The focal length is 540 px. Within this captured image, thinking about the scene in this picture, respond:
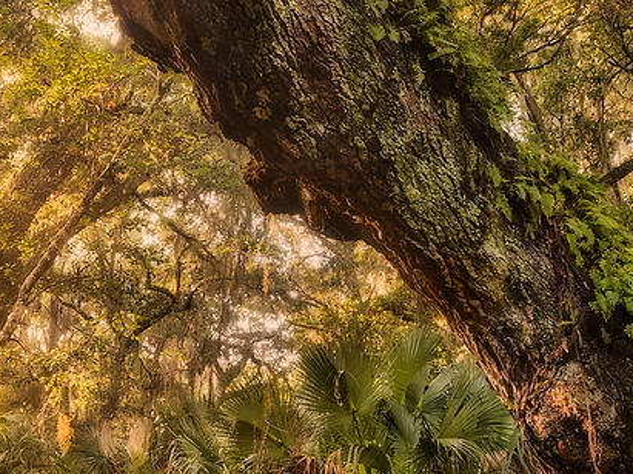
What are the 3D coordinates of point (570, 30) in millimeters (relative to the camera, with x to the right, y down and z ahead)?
(2893, -2417, 7118)

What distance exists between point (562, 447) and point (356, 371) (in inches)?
106

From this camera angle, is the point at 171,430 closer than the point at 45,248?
No

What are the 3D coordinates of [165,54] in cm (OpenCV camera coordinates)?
(-81, -95, 279)

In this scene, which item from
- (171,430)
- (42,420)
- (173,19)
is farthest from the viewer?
(42,420)

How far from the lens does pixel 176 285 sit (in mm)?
10818

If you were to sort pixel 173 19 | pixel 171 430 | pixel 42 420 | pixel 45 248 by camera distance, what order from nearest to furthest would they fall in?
pixel 173 19 → pixel 45 248 → pixel 171 430 → pixel 42 420

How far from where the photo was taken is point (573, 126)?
822cm

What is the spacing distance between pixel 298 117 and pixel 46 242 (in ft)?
17.5

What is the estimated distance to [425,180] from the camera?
2619 mm

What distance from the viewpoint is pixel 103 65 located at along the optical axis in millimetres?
5517

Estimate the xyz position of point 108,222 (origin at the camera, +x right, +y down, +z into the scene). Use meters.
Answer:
(-4.12, -0.28, 10.05)

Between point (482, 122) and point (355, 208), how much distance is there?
0.83 meters

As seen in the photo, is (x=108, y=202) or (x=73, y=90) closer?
(x=73, y=90)

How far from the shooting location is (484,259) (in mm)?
2642

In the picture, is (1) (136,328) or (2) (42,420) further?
(2) (42,420)

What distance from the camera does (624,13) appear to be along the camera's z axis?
6926mm

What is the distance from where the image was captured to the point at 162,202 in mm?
10842

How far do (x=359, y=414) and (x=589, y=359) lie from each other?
277cm

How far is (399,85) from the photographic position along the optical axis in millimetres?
2701

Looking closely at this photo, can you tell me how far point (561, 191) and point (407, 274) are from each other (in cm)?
84

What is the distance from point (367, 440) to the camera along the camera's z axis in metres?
4.87

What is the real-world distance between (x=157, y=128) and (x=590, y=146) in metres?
5.97
